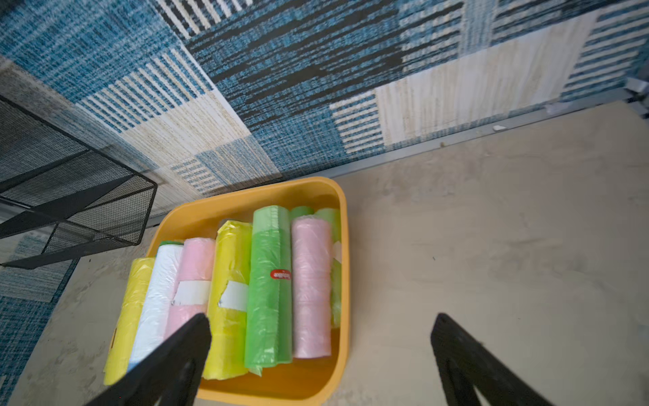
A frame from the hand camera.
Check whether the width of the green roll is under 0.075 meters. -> yes
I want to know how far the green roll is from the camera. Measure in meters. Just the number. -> 0.228
